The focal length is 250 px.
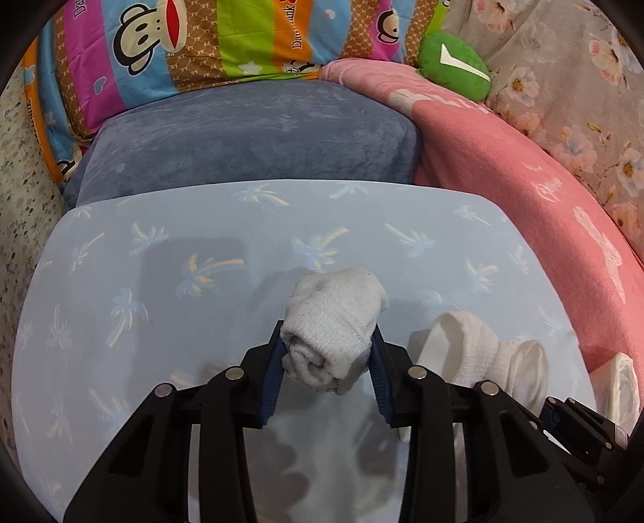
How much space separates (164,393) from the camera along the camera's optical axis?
2.39 inches

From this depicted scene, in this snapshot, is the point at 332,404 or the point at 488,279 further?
the point at 488,279

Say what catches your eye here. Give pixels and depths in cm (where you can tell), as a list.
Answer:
- green plush (455,64)
- blue-grey cushion (250,137): 32.9 cm
- pale blue palm-print table (161,282): 16.2 cm
- pink blanket (523,169): 33.8 cm
- rolled grey-white sock (336,322): 9.6 cm
- striped cartoon pillow (201,44)

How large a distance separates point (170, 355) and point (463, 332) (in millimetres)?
186

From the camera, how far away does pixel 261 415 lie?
0.211 ft

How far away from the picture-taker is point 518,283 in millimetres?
218

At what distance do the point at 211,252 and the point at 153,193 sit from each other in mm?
129

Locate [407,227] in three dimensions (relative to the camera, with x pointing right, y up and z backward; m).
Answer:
(0.079, 0.035, -0.235)

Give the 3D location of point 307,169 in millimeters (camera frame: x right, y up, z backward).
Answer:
(-34, 158, -393)

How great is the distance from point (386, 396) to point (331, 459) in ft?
0.27

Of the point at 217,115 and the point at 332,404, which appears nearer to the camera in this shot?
the point at 332,404

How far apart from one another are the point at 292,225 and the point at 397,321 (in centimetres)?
11.8

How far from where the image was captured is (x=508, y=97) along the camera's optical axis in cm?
64.4

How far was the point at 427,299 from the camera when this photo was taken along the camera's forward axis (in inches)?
7.38

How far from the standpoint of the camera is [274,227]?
0.21 m

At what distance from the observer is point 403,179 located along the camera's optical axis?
56.9 centimetres

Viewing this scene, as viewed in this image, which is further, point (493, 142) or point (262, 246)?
point (493, 142)

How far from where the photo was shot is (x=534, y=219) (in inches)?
12.69
